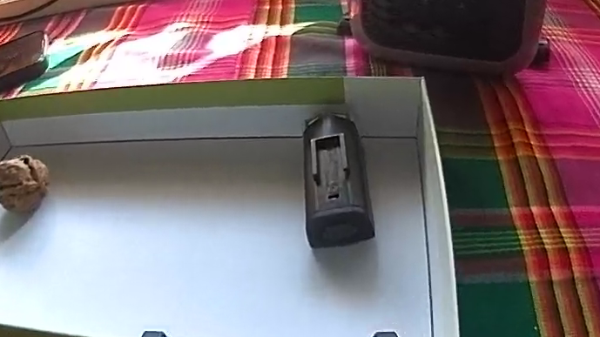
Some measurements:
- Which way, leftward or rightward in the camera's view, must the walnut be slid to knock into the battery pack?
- rightward
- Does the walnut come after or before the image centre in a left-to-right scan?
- before
